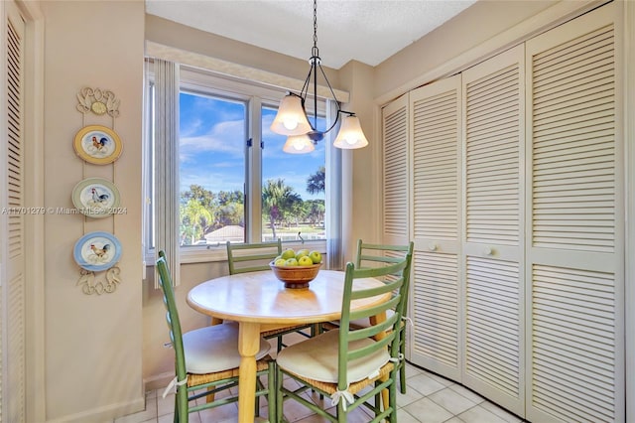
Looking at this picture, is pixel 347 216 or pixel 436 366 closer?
pixel 436 366

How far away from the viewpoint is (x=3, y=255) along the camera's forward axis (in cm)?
127

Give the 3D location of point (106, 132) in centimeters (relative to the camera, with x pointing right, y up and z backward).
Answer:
(-122, 46, -177)

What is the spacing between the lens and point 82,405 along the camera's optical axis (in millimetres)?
1726

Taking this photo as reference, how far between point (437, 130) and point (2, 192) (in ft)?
8.19

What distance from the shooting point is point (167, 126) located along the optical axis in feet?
6.69

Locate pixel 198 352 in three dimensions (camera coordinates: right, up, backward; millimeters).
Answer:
(-585, -698, -1503)

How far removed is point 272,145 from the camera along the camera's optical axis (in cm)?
266

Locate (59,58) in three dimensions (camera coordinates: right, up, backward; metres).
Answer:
(-1.43, 0.85, -1.68)

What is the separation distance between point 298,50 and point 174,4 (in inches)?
37.4

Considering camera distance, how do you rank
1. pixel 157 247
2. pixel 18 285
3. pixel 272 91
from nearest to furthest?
1. pixel 18 285
2. pixel 157 247
3. pixel 272 91

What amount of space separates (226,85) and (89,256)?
1.54 meters

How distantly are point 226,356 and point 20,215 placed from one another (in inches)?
48.8

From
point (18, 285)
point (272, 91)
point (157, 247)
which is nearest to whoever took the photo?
point (18, 285)

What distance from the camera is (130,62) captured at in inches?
72.6

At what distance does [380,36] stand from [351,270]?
201 cm

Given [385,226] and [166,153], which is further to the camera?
[385,226]

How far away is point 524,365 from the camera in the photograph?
1749 millimetres

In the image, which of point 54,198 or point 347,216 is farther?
point 347,216

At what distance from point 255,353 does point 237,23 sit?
218cm

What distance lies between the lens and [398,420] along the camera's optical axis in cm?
177

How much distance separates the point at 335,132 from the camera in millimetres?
2775

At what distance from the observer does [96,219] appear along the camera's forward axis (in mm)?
1765
